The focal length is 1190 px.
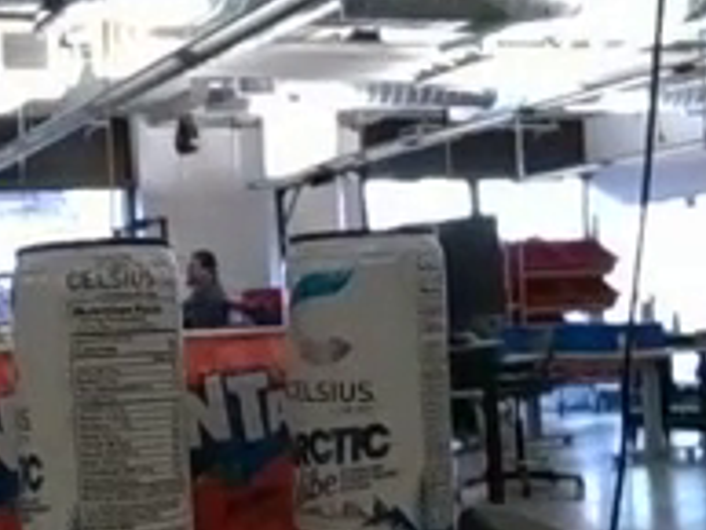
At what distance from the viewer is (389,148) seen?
5.390 meters

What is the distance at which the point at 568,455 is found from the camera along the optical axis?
5.640 m

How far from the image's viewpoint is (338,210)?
542.6cm

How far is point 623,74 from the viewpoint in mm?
5679

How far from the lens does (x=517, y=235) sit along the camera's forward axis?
5541 mm

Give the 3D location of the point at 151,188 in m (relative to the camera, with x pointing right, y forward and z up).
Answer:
(-0.887, 5.178, 0.339)

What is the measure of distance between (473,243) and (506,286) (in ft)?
1.199

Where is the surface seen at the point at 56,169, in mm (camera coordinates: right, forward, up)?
(-1284, 5048, 420)

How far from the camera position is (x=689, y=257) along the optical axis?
5520mm

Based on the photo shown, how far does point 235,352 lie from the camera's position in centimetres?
50.6

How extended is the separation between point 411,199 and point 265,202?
2.126 ft

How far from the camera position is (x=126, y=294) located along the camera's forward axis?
1.209 feet

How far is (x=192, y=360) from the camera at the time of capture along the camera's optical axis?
506mm

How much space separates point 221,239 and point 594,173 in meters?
1.651

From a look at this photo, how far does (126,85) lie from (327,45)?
3.073ft

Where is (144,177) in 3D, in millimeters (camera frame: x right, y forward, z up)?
(-918, 5171, 387)

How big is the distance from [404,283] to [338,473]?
70mm

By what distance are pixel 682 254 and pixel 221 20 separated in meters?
2.233
